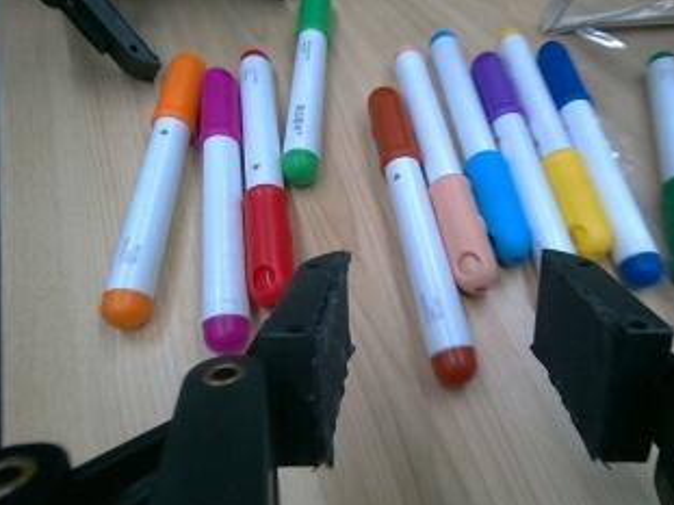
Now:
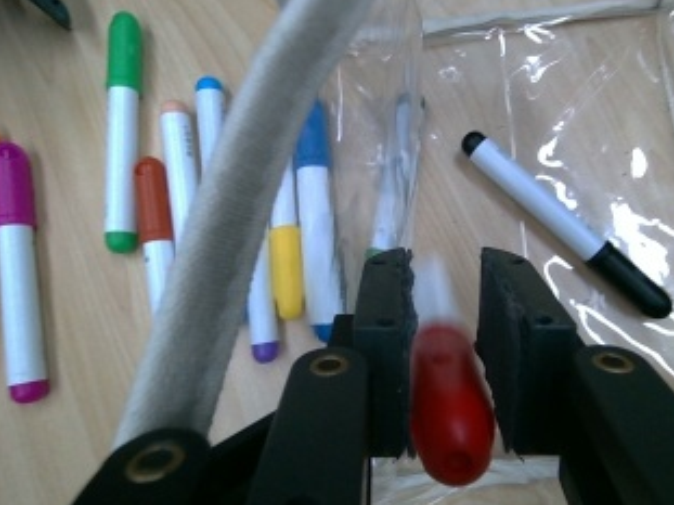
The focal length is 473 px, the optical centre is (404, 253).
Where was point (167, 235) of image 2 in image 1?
[414, 153]
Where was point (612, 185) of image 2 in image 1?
out of view
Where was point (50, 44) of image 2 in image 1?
[264, 11]
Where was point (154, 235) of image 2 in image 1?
[404, 151]
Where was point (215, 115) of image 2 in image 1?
[459, 58]
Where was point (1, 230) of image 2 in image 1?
[211, 142]
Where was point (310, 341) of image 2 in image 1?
hidden
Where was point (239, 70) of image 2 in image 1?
[464, 40]
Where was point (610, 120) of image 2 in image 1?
out of view
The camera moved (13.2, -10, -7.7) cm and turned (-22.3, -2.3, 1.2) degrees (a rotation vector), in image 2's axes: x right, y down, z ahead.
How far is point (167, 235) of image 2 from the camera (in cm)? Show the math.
Match in image 1: (414, 153)
Lens distortion: small
Without the rotation = (414, 153) rotated by (22.3, 2.3, -1.2) degrees = (432, -70)
Parallax in y = -70 - 235 = -305 px
Pixels from centre = -70 - 253 = -323 px
Depth = (focal length × move down - pixels from centre × move ahead) / parallax = (473 × (-10) - (-323) × (-7.7)) / (-305) = (-4730 - 2487.1) / (-305) = -7217.1 / (-305) = 23.7 cm
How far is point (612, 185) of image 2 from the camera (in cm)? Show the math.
Match in image 1: out of view, so can't triangulate
Depth ≈ 25.8 cm
